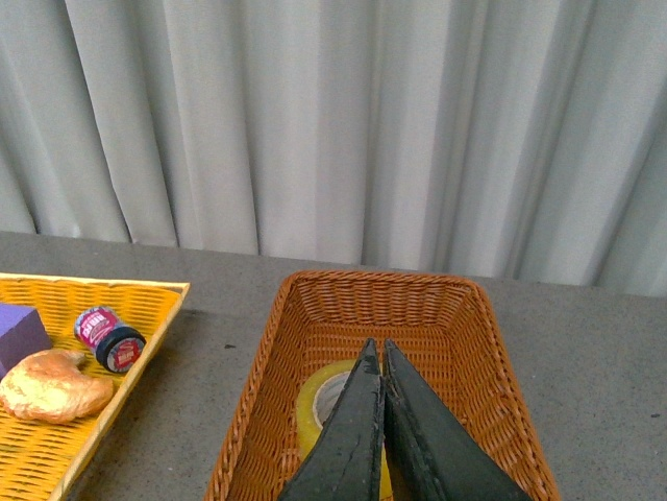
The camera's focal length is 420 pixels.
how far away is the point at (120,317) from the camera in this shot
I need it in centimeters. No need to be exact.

About 51 cm

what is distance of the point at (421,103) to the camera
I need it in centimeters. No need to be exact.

About 53 cm

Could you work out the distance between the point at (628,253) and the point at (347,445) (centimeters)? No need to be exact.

About 71 cm

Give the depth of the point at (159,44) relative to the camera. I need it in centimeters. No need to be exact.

About 55 cm

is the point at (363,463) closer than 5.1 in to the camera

Yes

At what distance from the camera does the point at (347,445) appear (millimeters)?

About 66 mm

